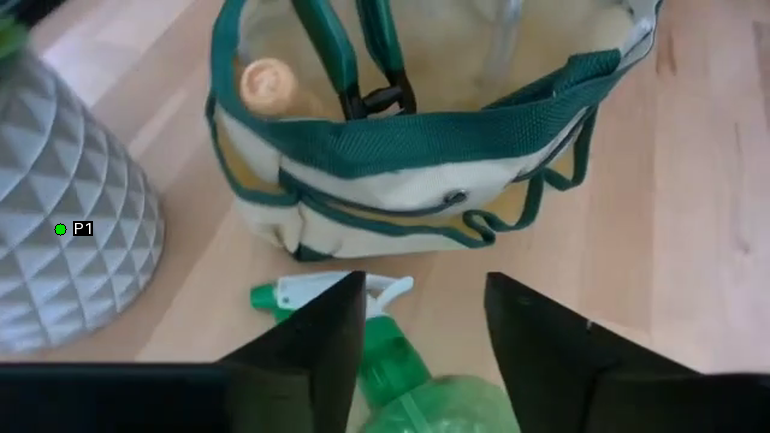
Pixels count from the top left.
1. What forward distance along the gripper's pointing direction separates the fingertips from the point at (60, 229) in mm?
57 mm
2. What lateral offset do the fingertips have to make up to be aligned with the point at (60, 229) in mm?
Left 151 mm
